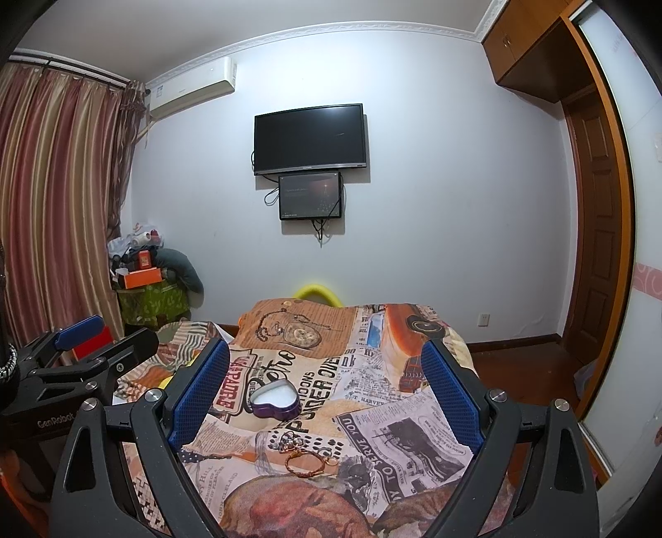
What's the camera's distance to the spot at (446,163)? In centimetres, please. Reply in plain English.
=> It's about 141 cm away.
From where the camera stands, is the spot at (335,251) or the spot at (315,432) closer? Reply in plain English.
=> It's the spot at (315,432).
Find out if the spot at (396,402) is farther than 60 cm from the camera
Answer yes or no.
=> no
Is the spot at (379,428) more distant from the camera than 20 cm? Answer yes or no.
=> yes
camera to the spot at (521,186) distance pls
In centimetres, please. Reply in plain English.
=> It's roughly 133 cm from the lens.
